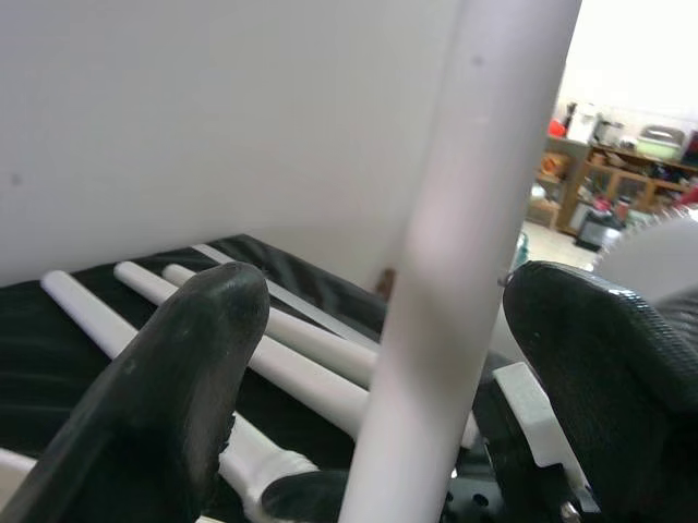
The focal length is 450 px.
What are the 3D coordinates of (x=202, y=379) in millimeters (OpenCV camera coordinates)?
(-23, 18, 66)

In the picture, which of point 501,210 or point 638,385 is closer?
point 638,385

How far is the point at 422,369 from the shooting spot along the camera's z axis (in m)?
0.110

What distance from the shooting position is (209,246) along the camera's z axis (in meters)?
0.723

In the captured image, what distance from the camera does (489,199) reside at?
0.334 ft

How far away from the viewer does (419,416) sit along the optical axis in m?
0.115

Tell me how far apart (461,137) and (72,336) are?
0.462 m

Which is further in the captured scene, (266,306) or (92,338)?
(92,338)

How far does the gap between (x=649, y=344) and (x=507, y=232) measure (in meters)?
0.046

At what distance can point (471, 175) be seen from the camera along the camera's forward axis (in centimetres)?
10.2

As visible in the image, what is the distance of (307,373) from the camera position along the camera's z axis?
16.10 inches

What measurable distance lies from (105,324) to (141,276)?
10.6cm

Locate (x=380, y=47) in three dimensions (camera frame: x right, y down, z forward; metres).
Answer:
(0.055, -0.417, 0.859)

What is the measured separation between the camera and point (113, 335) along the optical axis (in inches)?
16.69

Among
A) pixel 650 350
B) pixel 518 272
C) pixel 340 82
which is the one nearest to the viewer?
pixel 650 350

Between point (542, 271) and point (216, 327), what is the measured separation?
6.5 cm

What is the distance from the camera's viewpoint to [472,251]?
0.338 feet

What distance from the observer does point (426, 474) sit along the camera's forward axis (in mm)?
121

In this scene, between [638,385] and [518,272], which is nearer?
[638,385]

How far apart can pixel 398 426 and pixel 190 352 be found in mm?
72

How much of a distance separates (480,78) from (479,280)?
0.153 ft

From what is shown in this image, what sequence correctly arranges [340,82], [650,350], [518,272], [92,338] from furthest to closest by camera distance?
[340,82], [92,338], [518,272], [650,350]

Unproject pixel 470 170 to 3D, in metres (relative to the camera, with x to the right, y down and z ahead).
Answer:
(0.028, -0.021, 0.102)
